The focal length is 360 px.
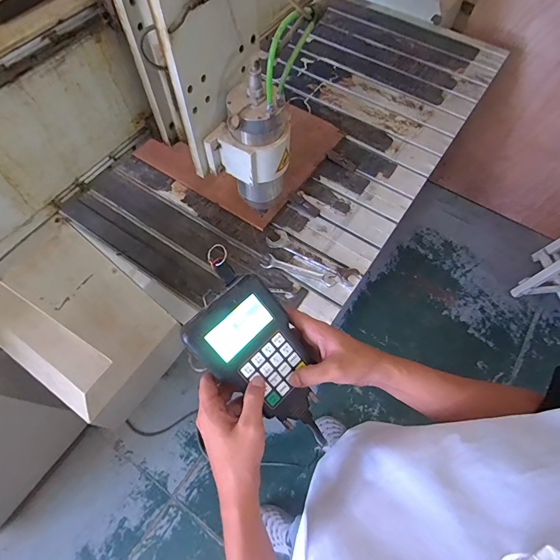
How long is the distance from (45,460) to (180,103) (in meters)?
1.12

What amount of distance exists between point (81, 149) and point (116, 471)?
1.23 metres

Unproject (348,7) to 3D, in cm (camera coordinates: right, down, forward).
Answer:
(27.7, -110.6, 144.5)

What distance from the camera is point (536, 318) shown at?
5.451ft

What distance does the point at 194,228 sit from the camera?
956 millimetres

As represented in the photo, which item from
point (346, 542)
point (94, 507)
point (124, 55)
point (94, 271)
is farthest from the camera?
point (94, 507)

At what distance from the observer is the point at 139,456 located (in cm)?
136.2

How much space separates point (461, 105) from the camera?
118.9cm

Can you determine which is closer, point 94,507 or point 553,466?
point 553,466

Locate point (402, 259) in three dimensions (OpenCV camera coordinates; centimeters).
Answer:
(61.1, -10.2, 177.4)

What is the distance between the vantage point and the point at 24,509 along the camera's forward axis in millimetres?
1233

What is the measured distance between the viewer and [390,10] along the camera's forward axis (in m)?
1.45

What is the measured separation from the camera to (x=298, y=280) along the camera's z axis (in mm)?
888

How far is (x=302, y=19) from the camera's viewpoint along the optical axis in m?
0.53

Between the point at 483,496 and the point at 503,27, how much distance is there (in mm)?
1864

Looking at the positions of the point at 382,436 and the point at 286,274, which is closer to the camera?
the point at 382,436

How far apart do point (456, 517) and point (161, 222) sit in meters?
0.90

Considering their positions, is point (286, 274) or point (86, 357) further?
point (286, 274)

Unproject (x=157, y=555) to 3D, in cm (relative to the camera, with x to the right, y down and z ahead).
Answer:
(-42.8, 95.9, 123.9)

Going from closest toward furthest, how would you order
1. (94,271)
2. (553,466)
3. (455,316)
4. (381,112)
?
(553,466)
(94,271)
(381,112)
(455,316)

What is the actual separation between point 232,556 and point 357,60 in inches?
58.08

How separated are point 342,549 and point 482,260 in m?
1.78

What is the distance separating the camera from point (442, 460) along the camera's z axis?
0.33 metres
